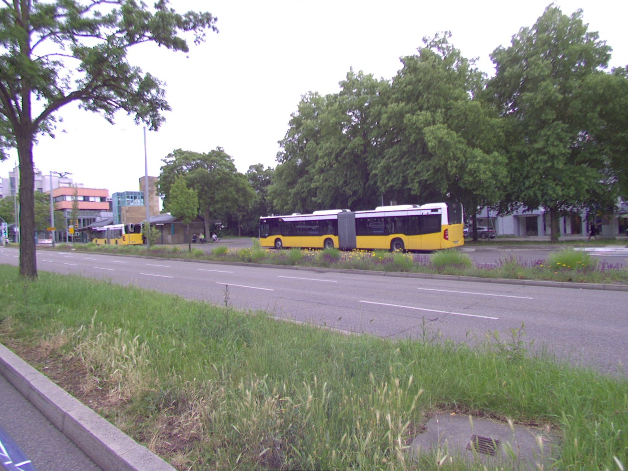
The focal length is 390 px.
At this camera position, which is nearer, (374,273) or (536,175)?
(374,273)

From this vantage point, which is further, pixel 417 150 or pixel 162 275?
pixel 417 150

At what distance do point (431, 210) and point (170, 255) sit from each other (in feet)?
60.3

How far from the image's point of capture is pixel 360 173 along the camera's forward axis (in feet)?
106

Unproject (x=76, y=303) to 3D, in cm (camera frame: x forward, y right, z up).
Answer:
(748, -462, -129)

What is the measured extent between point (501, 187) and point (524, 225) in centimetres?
3200

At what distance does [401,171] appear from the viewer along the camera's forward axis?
27935 millimetres

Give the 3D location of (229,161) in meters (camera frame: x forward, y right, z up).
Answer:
(51.17, -11.18, 9.51)

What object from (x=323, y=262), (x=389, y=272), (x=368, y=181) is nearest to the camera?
(x=389, y=272)

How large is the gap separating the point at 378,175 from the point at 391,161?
382 cm

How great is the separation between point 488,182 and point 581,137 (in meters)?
7.19

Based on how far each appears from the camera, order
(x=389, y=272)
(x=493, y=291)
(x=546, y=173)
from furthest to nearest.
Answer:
(x=546, y=173) → (x=389, y=272) → (x=493, y=291)

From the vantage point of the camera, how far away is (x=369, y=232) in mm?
29743

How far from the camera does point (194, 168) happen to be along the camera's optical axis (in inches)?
2046

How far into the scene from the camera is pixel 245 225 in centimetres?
7693

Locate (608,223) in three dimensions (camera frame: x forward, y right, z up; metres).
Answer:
(34.21, 25.12, 1.04)

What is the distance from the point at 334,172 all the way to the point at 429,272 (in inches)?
731

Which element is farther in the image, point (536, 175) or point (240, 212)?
point (240, 212)

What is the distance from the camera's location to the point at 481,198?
89.4 feet

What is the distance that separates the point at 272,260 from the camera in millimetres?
21089

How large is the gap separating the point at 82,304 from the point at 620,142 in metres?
31.0

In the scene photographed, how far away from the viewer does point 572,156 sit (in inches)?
1078

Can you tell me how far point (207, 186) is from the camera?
51.4 m
